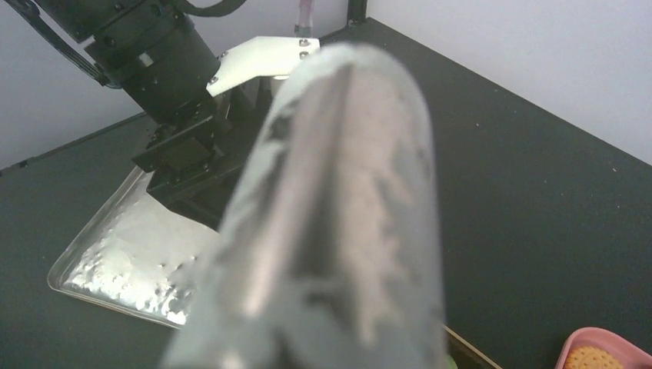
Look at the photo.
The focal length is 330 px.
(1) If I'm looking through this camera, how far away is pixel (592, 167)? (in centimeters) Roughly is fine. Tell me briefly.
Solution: 42 centimeters, roughly.
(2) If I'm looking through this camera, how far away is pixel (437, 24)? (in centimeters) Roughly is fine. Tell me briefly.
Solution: 59 centimeters, roughly.
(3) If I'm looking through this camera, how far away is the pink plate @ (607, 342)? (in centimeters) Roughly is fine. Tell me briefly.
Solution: 29 centimeters, roughly.
